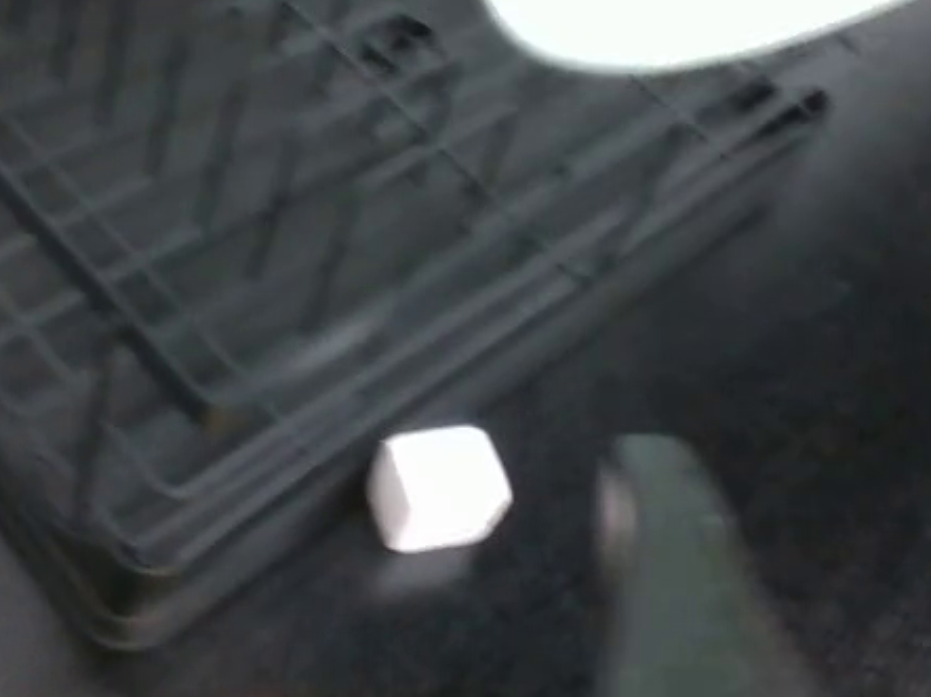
Measured from the camera, the white cube is forty-three centimetres away.
The breadth of the white cube is about five centimetres.
Measured from the camera, the rack near (180, 182) is fifty-three centimetres away.
